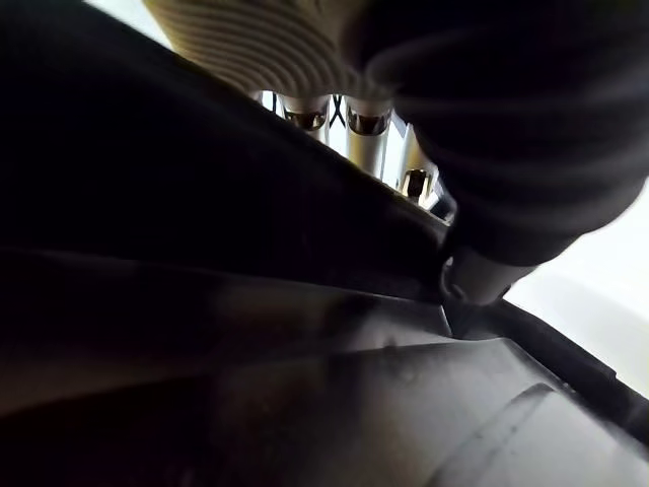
How far does the spot at pixel 322,76 lie from the point of view of this shot?
7.4cm.
Which one is closer to the lens, the spot at pixel 478,455 or the spot at pixel 189,40, in this image?
The spot at pixel 189,40.
The spot at pixel 38,46 vs the spot at pixel 432,422: is the first one nearer the camera? True or false?
True.
How far into the scene is the spot at pixel 431,236, counting from the camera?
11.3cm.
What is the distance between the spot at pixel 354,418 and the spot at pixel 431,236, measured point to point?
6.5cm.
how far between the spot at pixel 189,40 and the spot at pixel 322,76
3.1cm.
What's the length of the vector from the spot at pixel 432,422 to the spot at pixel 38,46?
12.9cm.
Compute the depth of the spot at pixel 354,418 in camera coordinates.
8.8cm.
